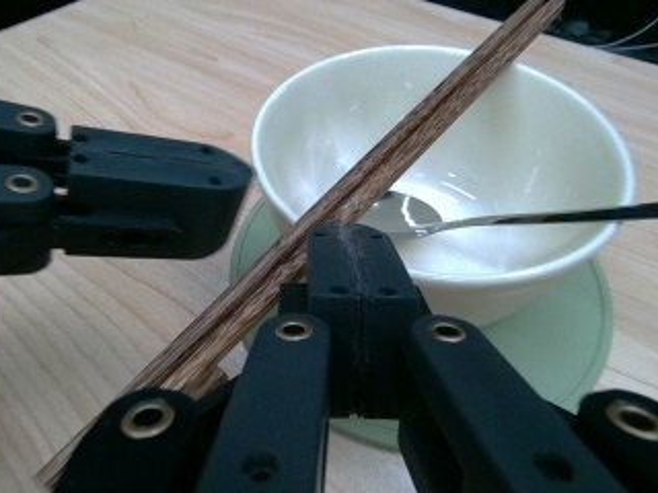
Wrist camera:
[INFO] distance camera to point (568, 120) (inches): 7
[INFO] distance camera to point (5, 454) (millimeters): 147
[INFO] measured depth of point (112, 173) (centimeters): 9
